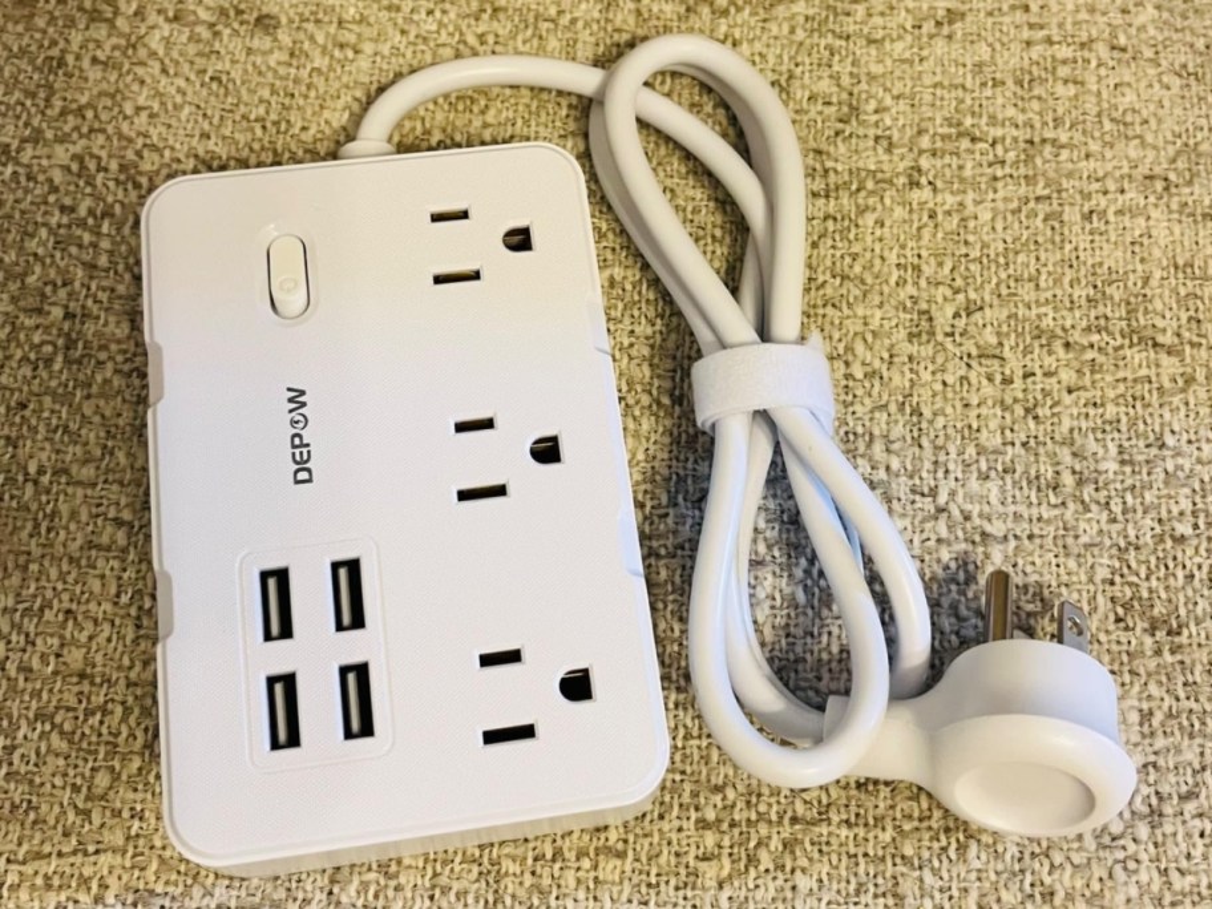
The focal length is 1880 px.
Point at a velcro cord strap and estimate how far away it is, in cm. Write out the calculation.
Pixel: (763, 382)
Opposite edges: (694, 387), (828, 376)
Span in pixels = √((828 − 694)² + (387 − 376)²) = 134 px
Physical span ≈ 2.6 cm
Depth = focal length × physical span / span in pixels = 1880 × 2.6 / 134 = 36.5 cm
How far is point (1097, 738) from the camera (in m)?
0.33
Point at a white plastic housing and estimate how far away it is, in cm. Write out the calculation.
Pixel: (388, 512)
Opposite edges: (367, 161), (415, 847)
Span in pixels = √((415 − 367)² + (847 − 161)²) = 688 px
Physical span ≈ 12.9 cm
Depth = focal length × physical span / span in pixels = 1880 × 12.9 / 688 = 35.2 cm
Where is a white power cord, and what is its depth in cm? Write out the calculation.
Pixel: (752, 420)
Opposite edges: (593, 68), (992, 825)
Span in pixels = √((992 − 593)² + (825 − 68)²) = 856 px
Physical span ≈ 16.4 cm
Depth = focal length × physical span / span in pixels = 1880 × 16.4 / 856 = 36.0 cm
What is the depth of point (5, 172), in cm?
39.7
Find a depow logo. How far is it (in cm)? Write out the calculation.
Pixel: (299, 436)
Opposite edges: (295, 388), (302, 485)
Span in pixels = √((302 − 295)² + (485 − 388)²) = 97 px
Physical span ≈ 1.8 cm
Depth = focal length × physical span / span in pixels = 1880 × 1.8 / 97 = 34.9 cm
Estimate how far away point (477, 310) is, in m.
0.37
